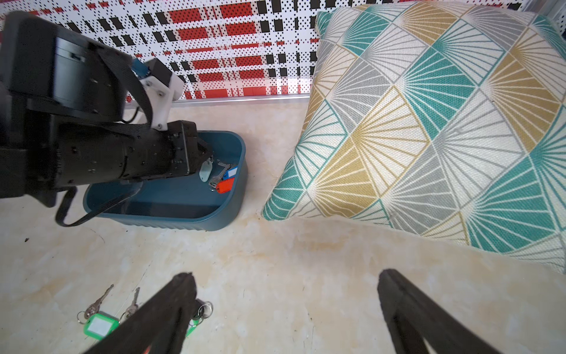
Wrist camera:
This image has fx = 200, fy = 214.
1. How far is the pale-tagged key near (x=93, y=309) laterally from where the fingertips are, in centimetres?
From here, 27.1 centimetres left.
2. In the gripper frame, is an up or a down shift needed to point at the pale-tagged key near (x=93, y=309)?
In the tool frame, the vertical direction toward the pale-tagged key near (x=93, y=309) is down.
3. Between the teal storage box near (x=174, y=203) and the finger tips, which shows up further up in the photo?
In the photo, the teal storage box near (x=174, y=203) appears further up.
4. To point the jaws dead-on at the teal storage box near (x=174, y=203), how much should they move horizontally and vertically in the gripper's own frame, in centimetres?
Move the gripper 20.6 centimetres left and 11.9 centimetres down.
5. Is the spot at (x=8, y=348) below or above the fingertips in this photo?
The spot at (x=8, y=348) appears below the fingertips in the photo.
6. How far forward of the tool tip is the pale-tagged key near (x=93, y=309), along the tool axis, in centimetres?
10.5 centimetres in the pointing direction.
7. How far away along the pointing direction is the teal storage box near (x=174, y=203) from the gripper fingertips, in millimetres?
It's 238 millimetres.
